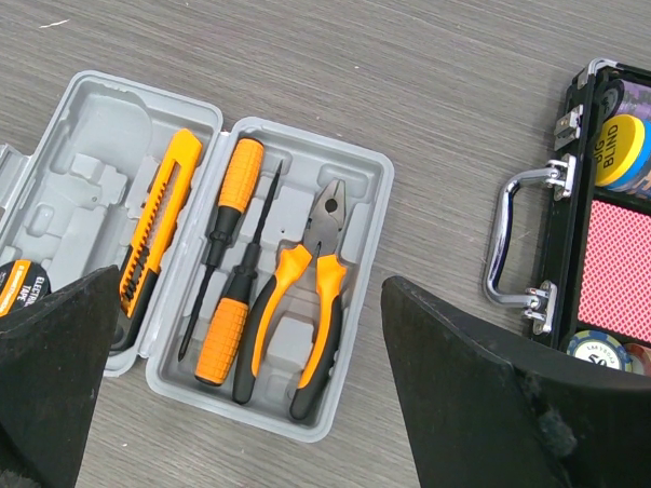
The Euclidean distance from the gripper fingertips to the pliers near x=316, y=249 is 18 cm.
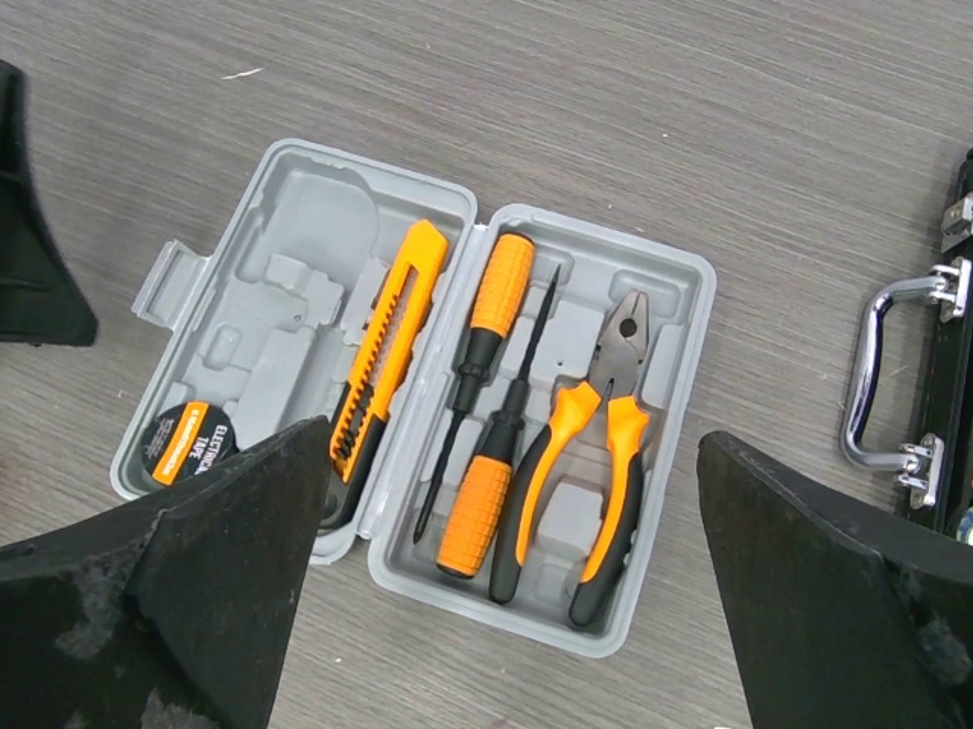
The Euclidean distance from the gripper fingertips to the ribbed orange handle near x=503, y=284 is 19 cm.
